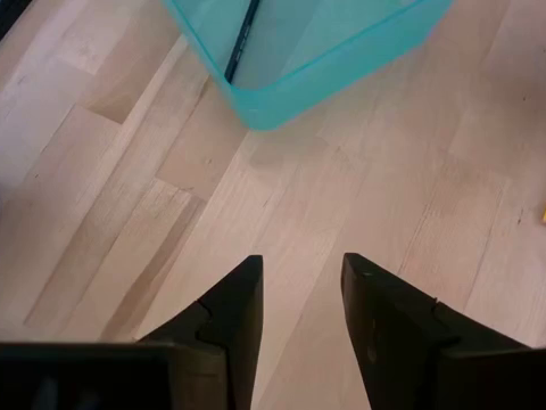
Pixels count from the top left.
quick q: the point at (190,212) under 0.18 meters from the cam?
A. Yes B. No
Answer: B
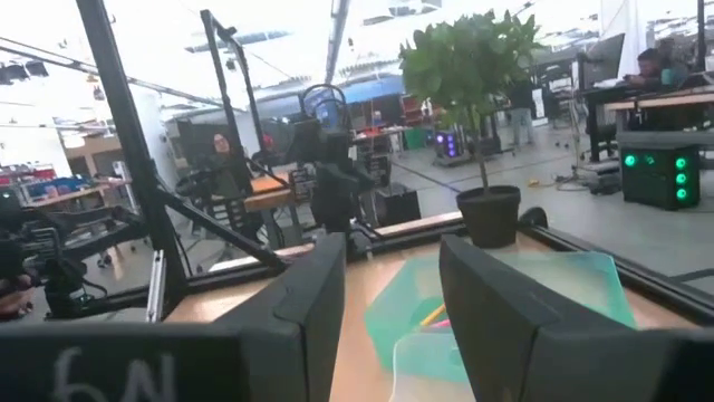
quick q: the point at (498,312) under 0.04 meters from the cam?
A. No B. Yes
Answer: A
